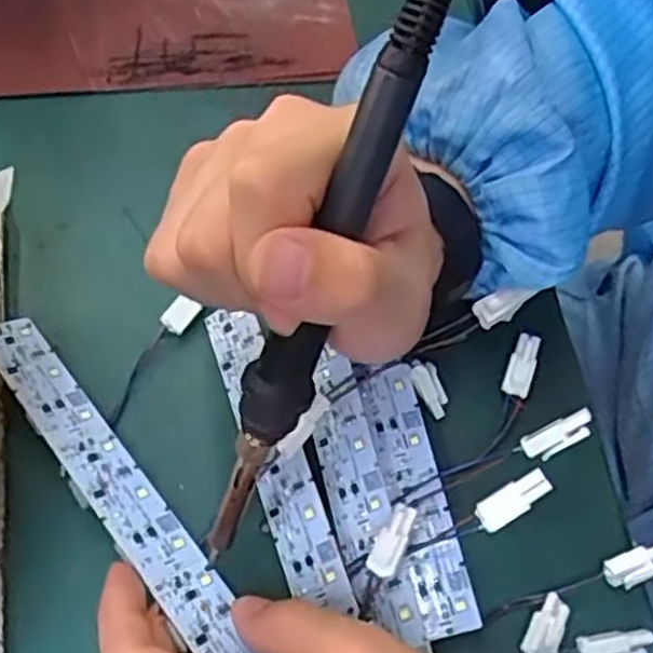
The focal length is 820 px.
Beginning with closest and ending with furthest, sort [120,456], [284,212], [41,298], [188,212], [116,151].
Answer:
1. [284,212]
2. [188,212]
3. [120,456]
4. [41,298]
5. [116,151]

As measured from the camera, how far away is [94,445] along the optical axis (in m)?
0.311

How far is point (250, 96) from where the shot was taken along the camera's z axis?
16.50 inches

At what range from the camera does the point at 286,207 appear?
0.676 feet

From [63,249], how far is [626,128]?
0.256 meters

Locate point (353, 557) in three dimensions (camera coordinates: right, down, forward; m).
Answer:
(0.010, 0.086, 0.307)

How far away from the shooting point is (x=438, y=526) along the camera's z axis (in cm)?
31.1

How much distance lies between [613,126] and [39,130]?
26.7cm

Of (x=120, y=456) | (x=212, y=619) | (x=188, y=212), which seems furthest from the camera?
(x=120, y=456)

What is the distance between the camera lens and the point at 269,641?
260 mm

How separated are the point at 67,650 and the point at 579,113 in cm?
28.6

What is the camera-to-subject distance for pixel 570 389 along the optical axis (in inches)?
13.36

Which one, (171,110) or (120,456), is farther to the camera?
(171,110)

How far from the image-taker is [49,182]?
390mm

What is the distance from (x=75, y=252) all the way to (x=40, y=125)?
0.074 m

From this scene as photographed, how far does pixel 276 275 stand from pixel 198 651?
0.457ft

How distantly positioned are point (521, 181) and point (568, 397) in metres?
0.100

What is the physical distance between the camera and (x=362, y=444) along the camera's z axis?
1.038 feet

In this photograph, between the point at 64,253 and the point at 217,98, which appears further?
the point at 217,98

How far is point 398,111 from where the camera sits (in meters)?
0.202

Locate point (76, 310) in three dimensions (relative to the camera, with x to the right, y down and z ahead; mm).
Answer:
(-109, -7, 361)

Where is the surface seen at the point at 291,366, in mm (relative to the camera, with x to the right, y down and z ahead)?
(-10, 12, 239)

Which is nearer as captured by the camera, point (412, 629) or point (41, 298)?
point (412, 629)
